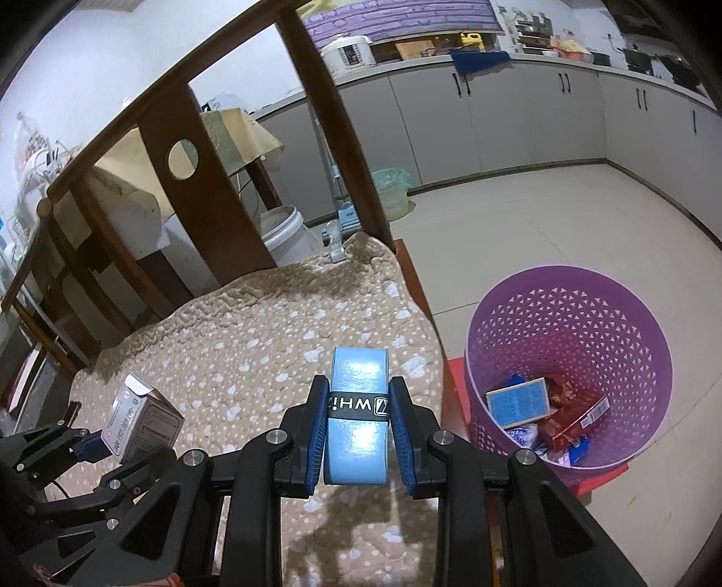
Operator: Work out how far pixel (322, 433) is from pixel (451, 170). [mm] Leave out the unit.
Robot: 1603
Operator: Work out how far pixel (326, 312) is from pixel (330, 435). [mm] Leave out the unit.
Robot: 194
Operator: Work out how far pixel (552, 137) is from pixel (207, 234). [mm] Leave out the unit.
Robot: 1880
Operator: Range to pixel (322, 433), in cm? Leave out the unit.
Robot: 9.5
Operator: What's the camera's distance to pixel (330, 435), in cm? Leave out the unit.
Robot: 10.2
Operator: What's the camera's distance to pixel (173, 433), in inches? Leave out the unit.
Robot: 5.0
